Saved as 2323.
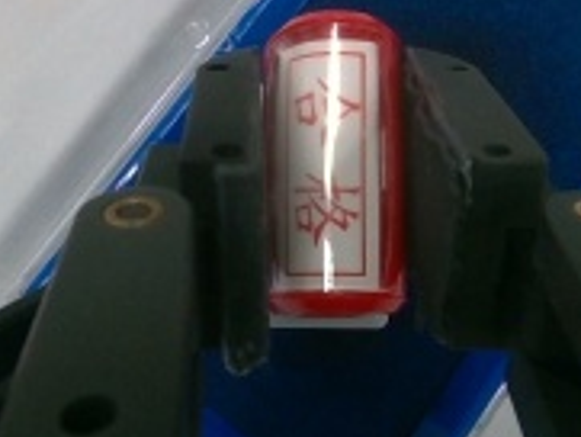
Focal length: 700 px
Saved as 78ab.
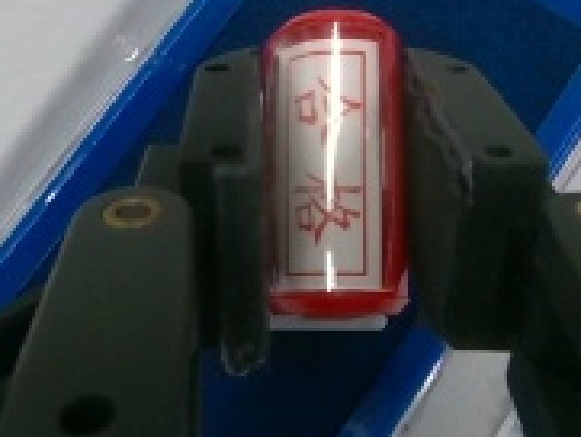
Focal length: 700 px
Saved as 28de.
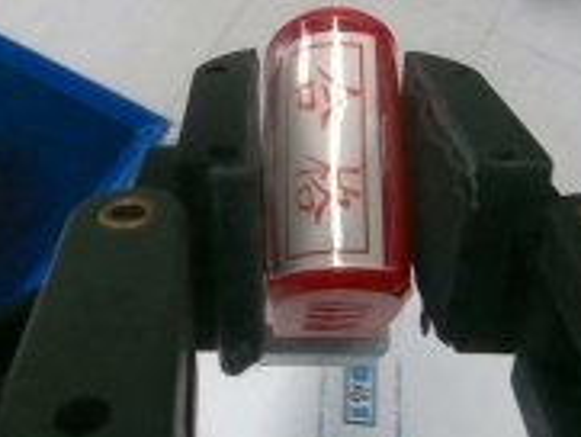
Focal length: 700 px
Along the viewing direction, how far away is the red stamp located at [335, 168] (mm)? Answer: 100 millimetres
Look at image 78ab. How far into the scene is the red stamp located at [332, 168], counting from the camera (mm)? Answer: 101 millimetres
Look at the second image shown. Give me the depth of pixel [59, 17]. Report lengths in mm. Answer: 161 millimetres
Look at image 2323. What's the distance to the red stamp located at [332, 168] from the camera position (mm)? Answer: 101 millimetres
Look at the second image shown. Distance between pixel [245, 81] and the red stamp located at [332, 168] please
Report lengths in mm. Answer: 18 millimetres
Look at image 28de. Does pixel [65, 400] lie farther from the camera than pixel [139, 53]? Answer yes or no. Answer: no
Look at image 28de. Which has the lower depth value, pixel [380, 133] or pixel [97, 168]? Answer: pixel [380, 133]
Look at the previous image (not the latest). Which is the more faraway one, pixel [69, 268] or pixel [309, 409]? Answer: pixel [309, 409]
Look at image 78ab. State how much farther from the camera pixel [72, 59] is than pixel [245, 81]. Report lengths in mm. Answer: 57 millimetres
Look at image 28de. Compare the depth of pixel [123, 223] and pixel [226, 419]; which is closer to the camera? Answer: pixel [123, 223]
